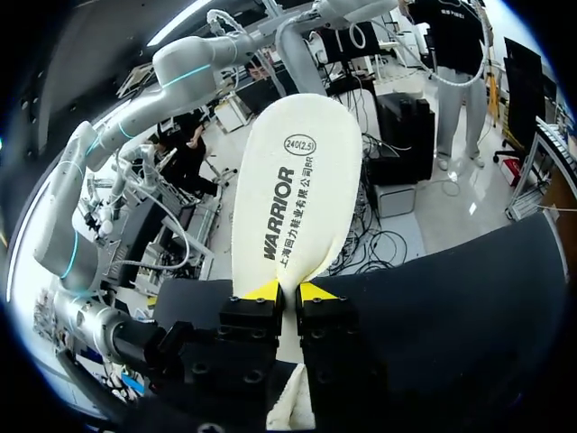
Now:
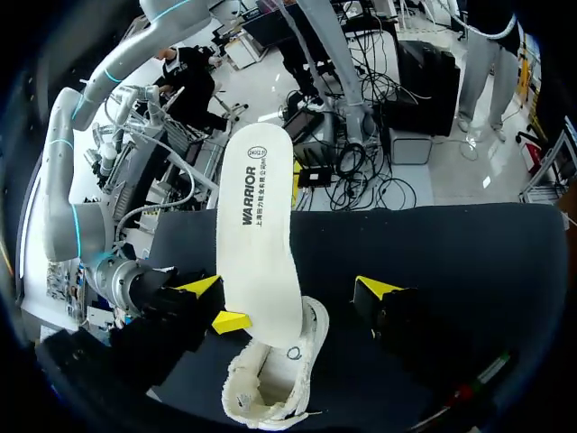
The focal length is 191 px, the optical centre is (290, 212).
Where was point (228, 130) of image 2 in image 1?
[219, 195]
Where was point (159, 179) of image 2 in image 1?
[151, 240]
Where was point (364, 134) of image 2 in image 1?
hidden
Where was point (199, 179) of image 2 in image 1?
[192, 243]
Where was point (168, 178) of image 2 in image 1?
[160, 240]
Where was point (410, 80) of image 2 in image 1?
[390, 135]
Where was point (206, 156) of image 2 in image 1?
[198, 221]
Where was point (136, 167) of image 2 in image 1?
[132, 225]
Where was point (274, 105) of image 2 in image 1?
hidden
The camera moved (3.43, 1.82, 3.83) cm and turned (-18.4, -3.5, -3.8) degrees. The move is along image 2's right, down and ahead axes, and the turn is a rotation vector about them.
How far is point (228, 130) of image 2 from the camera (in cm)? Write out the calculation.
In image 1: (219, 195)
Lens distortion: too large to triangulate
Depth ≈ 204.5 cm
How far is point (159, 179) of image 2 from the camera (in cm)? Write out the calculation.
In image 1: (151, 240)
Lens distortion: too large to triangulate
Depth ≈ 178.3 cm
